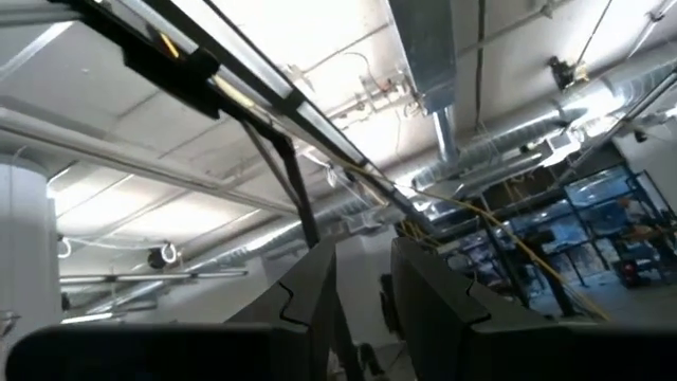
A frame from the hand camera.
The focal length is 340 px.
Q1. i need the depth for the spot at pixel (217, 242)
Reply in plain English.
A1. In this image, the depth of the spot at pixel (217, 242) is roughly 506.5 centimetres.

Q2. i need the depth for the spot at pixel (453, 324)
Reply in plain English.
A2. In this image, the depth of the spot at pixel (453, 324) is roughly 6.4 centimetres.

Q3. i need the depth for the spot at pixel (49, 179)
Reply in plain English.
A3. In this image, the depth of the spot at pixel (49, 179) is roughly 271.8 centimetres.

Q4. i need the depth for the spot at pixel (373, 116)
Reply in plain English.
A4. In this image, the depth of the spot at pixel (373, 116) is roughly 345.9 centimetres.

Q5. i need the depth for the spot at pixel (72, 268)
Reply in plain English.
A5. In this image, the depth of the spot at pixel (72, 268) is roughly 386.7 centimetres.

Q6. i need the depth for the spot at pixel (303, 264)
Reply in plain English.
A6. In this image, the depth of the spot at pixel (303, 264) is roughly 8.5 centimetres.

